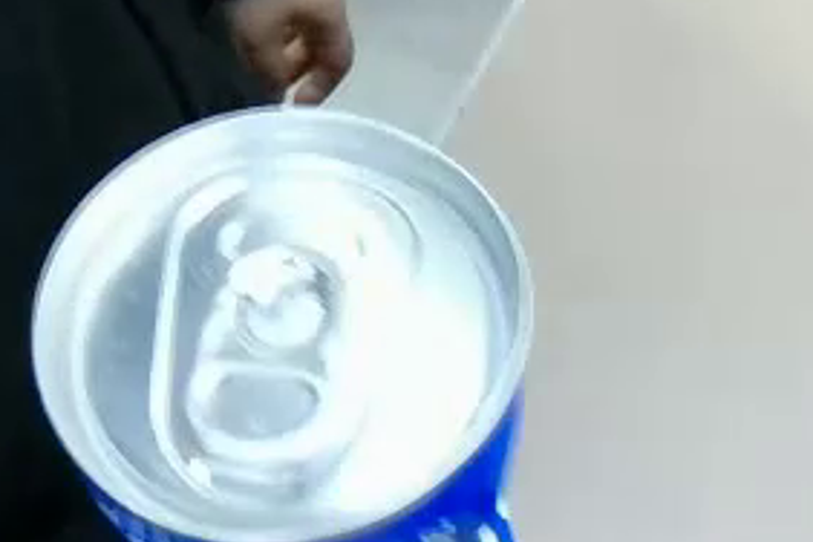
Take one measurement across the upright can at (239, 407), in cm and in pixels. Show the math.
True span: about 4.8 cm
Opposite edges: (42, 401), (520, 417)
Span in pixels = sqrt((520 - 42)^2 + (417 - 401)^2) = 478 px
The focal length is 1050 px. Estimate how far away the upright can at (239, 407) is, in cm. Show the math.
Distance from the camera = focal length * true span / span in pixels = 1050 * 4.8 / 478 = 10.5 cm
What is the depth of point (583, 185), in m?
0.260
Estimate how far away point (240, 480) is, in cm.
9.8
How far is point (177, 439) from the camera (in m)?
0.100
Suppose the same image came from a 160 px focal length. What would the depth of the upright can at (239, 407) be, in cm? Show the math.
Distance from the camera = focal length * true span / span in pixels = 160 * 4.8 / 478 = 1.6 cm
